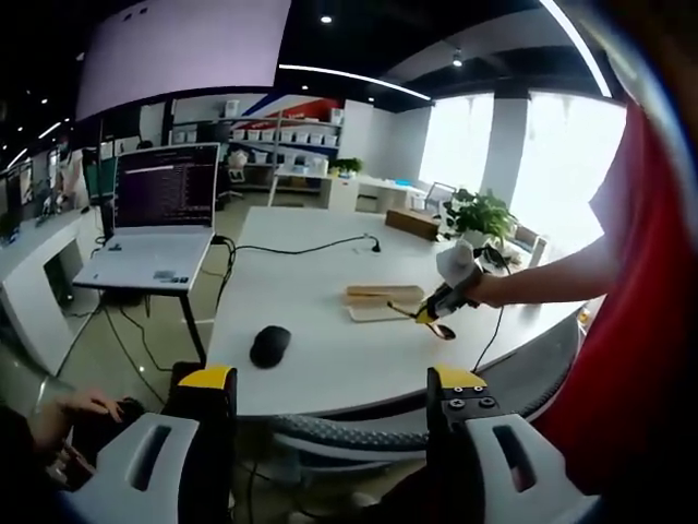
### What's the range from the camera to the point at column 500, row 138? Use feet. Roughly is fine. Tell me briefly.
Its depth is about 7 ft.

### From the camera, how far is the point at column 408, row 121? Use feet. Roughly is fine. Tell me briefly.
Close to 15 ft.

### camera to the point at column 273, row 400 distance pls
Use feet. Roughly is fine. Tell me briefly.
Approximately 1 ft.

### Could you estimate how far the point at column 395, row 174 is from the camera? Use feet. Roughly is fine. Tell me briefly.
Around 17 ft.

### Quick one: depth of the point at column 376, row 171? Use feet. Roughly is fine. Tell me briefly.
About 18 ft.

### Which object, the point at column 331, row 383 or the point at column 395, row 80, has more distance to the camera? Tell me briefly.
The point at column 395, row 80 is the farther one.

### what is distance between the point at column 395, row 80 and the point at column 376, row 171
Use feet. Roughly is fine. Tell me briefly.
Around 8 ft.

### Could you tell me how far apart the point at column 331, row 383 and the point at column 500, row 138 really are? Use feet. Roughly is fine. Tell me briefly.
Best guess: 11 ft.

